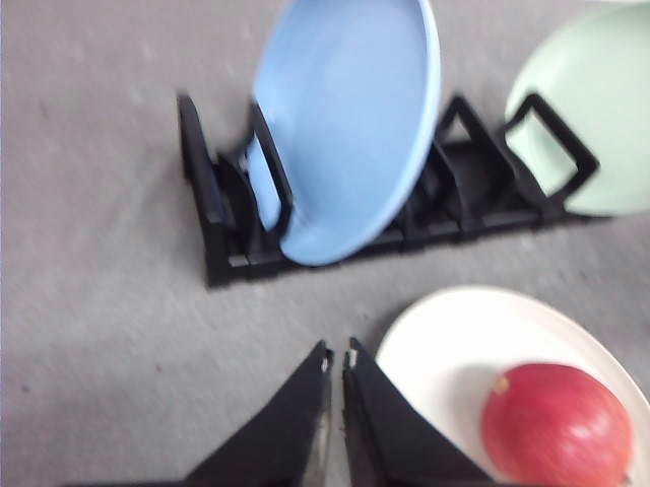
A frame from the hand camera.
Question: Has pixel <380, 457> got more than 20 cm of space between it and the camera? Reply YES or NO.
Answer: NO

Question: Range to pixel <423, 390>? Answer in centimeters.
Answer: 31.4 cm

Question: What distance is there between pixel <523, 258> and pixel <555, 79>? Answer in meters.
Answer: 0.195 m

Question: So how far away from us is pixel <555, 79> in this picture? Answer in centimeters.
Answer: 47.2 cm

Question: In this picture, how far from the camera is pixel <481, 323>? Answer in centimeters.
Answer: 35.2 cm

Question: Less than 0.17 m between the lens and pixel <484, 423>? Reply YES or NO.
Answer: NO

